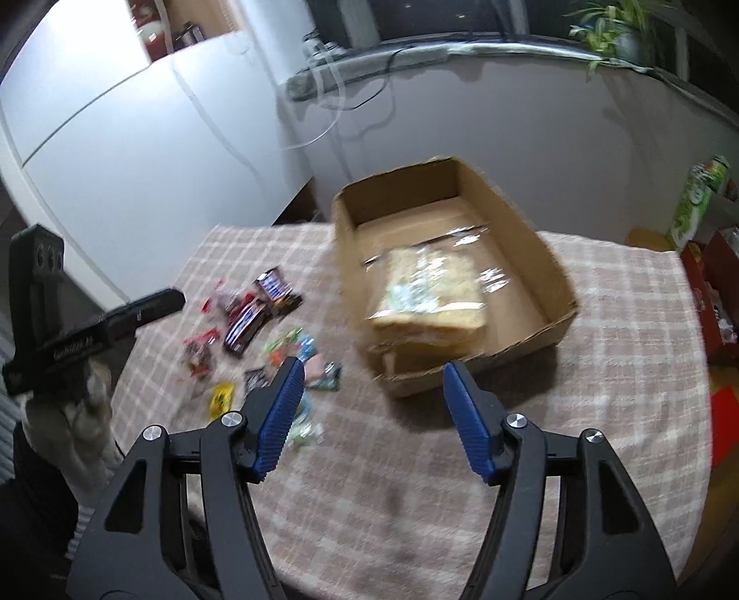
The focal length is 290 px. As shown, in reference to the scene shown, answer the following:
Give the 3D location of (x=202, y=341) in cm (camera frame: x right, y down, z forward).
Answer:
(-20.1, 6.0, 29.2)

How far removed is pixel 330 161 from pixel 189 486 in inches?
31.57

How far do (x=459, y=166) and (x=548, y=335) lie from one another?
0.806 ft

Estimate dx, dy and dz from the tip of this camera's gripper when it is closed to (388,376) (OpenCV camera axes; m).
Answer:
(0.010, 0.017, 0.043)

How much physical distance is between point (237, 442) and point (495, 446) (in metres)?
0.074

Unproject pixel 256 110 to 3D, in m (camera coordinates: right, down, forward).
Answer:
(-0.283, -0.447, 0.559)

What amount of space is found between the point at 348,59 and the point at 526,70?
39.4cm

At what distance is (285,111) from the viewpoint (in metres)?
0.646

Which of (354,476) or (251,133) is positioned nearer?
(354,476)

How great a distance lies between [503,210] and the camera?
0.848 ft

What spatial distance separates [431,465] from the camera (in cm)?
18.1

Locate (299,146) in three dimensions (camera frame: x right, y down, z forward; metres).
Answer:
(-0.209, -0.419, 0.730)

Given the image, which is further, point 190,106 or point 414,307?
point 190,106

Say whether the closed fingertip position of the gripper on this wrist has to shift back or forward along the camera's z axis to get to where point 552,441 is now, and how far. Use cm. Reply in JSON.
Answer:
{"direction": "back", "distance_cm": 6.2}

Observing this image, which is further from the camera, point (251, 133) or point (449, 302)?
point (251, 133)

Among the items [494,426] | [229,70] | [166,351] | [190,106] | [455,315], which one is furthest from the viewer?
[229,70]

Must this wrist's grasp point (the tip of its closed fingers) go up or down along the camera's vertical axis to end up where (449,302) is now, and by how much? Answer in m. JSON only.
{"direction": "up", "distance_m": 0.029}

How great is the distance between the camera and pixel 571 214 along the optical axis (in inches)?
23.21

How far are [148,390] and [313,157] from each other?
0.722 meters

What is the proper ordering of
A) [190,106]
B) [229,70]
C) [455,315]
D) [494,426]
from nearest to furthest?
1. [494,426]
2. [455,315]
3. [190,106]
4. [229,70]

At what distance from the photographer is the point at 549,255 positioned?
19.7 cm

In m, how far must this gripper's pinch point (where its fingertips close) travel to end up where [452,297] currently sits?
0.096

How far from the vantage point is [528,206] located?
63.2cm

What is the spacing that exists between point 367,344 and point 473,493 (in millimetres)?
139

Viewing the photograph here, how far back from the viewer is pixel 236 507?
4.3 centimetres

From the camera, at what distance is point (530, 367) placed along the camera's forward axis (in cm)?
20.7

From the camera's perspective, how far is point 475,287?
21.1cm
